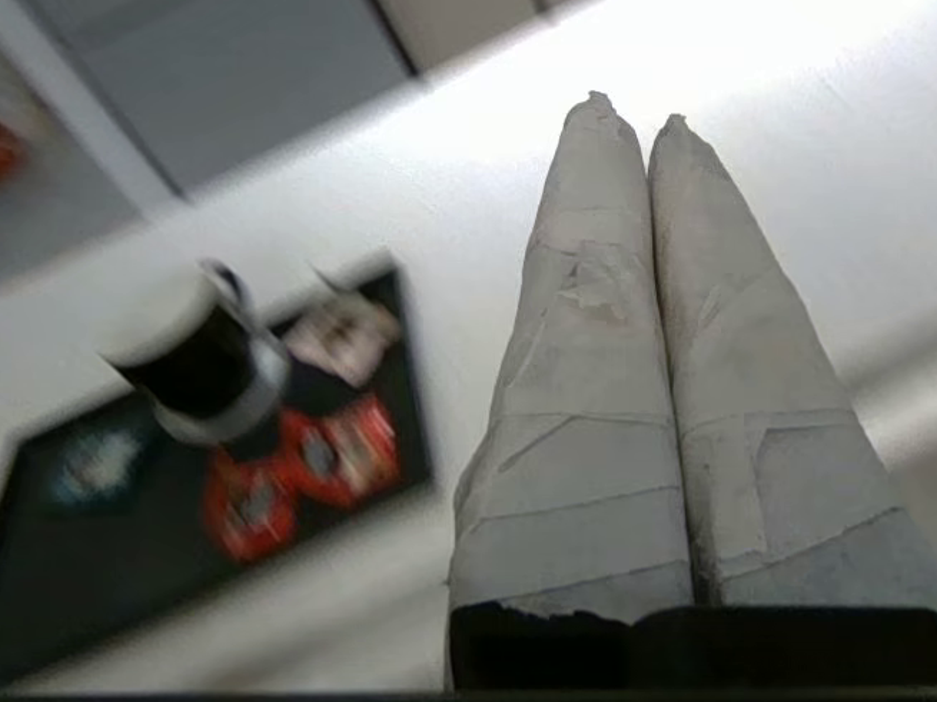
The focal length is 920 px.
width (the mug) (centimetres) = 11.9
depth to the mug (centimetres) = 62.7
